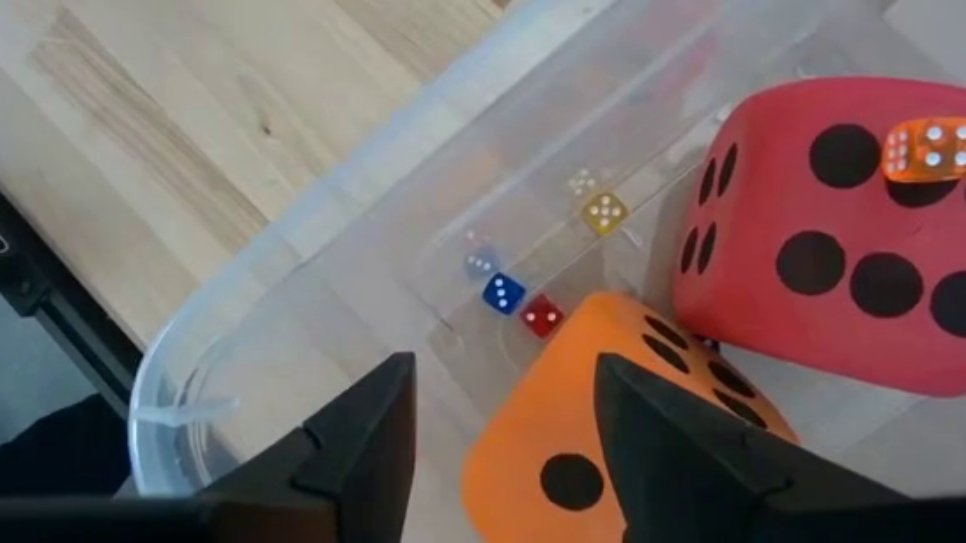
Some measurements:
Operator: To get the red die @ (853, 273) onto the orange die @ (931, 149), is the required image direction down or up?
Robot: Up.
Operator: keeping the gripper still, which horizontal direction in the frame should the orange die @ (931, 149) go to line up with it?
Robot: Left.
Operator: Does the red die @ (853, 273) have to move left or right to be centred horizontally in the picture?
Robot: Left.
